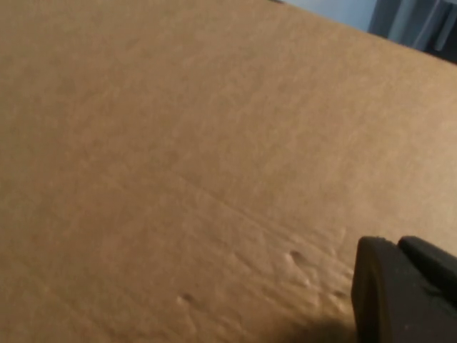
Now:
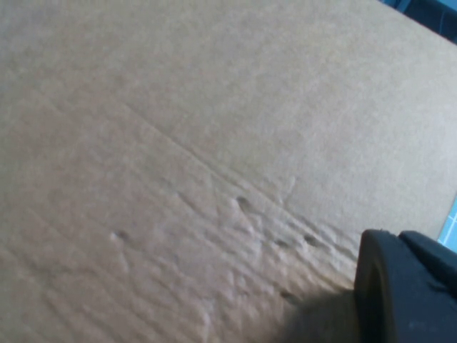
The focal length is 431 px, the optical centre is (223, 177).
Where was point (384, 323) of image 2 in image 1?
on the gripper
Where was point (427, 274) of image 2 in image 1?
on the gripper
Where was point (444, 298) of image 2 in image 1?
on the gripper
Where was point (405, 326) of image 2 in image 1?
on the gripper
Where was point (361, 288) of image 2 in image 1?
on the gripper
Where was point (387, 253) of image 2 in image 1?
on the gripper
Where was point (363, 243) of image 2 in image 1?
on the gripper
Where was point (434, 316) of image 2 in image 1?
on the gripper
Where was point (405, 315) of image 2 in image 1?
on the gripper
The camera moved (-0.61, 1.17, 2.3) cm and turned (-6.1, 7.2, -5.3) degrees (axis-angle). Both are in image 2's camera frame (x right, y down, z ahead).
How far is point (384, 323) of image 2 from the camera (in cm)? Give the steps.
Same point in image 1: it moves with the camera, so can't triangulate
Depth: about 7.7 cm
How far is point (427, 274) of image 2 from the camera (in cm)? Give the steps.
Same point in image 1: it moves with the camera, so can't triangulate
Depth: about 9.3 cm
